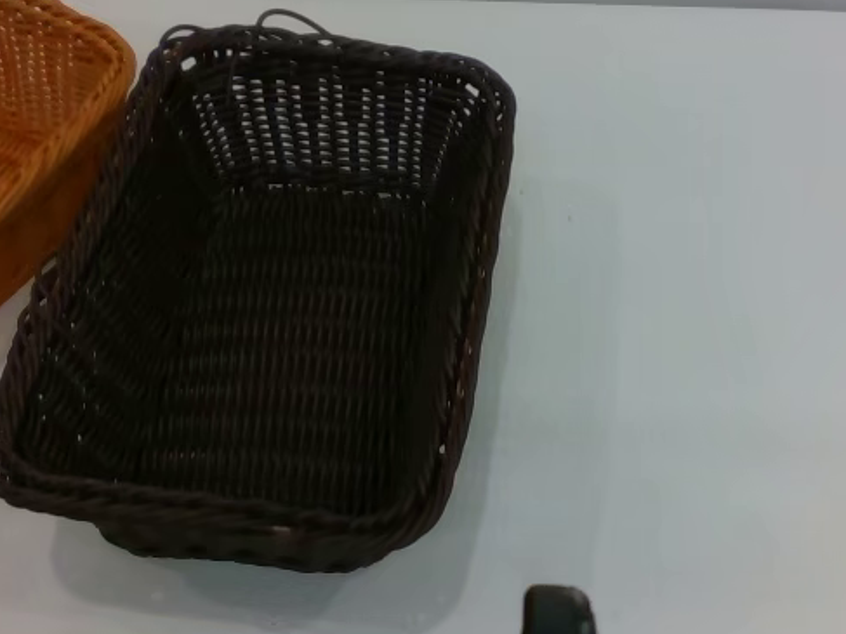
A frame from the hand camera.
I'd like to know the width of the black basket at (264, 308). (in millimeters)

210

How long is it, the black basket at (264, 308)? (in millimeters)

297

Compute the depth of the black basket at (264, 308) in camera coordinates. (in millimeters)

596

